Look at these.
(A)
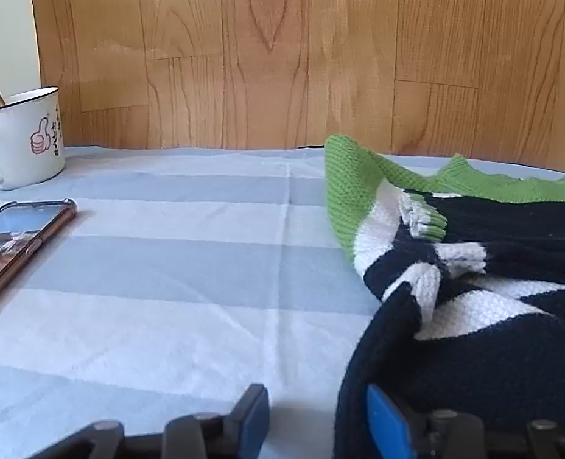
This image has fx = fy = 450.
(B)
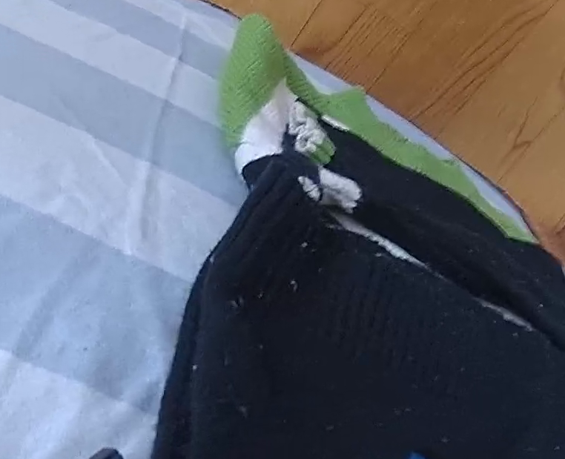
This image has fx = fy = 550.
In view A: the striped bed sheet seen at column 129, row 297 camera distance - 0.23 meters
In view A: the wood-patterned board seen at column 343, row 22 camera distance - 0.42 meters
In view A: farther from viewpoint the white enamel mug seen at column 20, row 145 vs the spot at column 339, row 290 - The white enamel mug seen at column 20, row 145
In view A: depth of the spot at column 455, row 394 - 0.15 meters
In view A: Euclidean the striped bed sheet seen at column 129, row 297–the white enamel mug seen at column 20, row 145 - 0.26 meters
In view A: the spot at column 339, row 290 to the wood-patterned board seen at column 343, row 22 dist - 0.31 meters
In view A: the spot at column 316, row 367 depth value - 0.18 meters
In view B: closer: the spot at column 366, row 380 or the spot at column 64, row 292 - The spot at column 64, row 292
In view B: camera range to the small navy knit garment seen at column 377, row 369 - 0.22 meters
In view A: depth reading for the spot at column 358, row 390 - 0.15 meters
